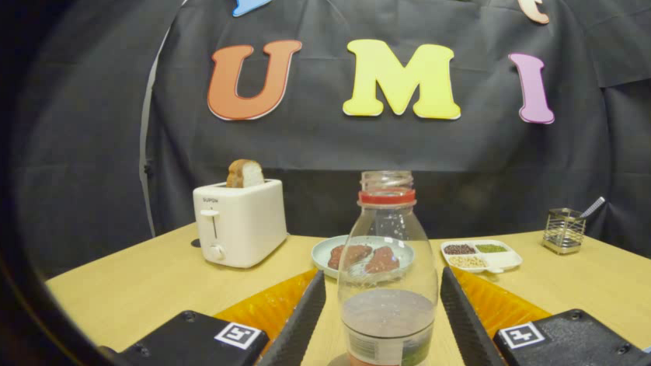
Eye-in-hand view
What's the camera depth reading for the white divided dish at [480, 256], in cm? Use a full sentence. Answer "null" if you can't see it. The white divided dish at [480, 256] appears at a camera distance of 38.6 centimeters.
Quick one: depth of the pale plate at [325, 252], in cm? Use a full sentence. Answer "null" if you can't see it. The pale plate at [325, 252] has a depth from the camera of 48.0 centimeters.
At which pixel can you see a white toaster, and how far away, in cm? Answer "null" if you can't see it. [239, 221], 42.2 centimeters
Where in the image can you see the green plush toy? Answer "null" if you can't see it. null
For this image, determine the depth of point [492, 111]. Answer in cm. Use a full sentence. Point [492, 111] appears at a camera distance of 59.7 centimeters.
how far away is point [370, 104] from point [498, 263]
Answer in cm. Use a full sentence. The distance from point [498, 263] to point [370, 104] is 53.8 centimeters.
